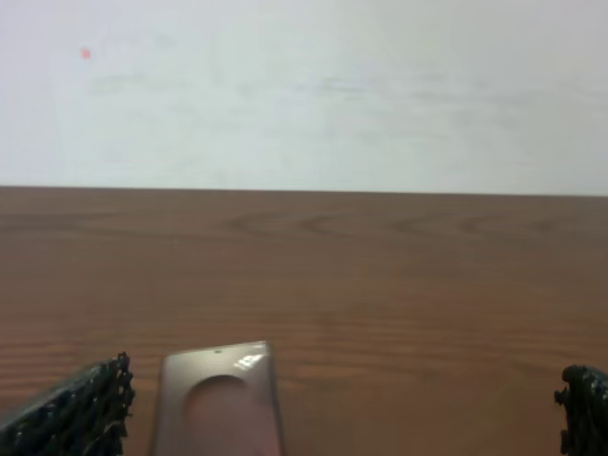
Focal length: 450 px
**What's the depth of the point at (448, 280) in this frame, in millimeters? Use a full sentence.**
Measured from the camera, the point at (448, 280) is 447 millimeters away.

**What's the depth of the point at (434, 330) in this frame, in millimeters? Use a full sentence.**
Measured from the camera, the point at (434, 330) is 379 millimeters away.

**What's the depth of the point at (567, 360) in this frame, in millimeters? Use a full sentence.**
Measured from the camera, the point at (567, 360) is 346 millimeters away.

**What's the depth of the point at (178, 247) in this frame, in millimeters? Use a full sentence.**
Measured from the camera, the point at (178, 247) is 490 millimeters away.

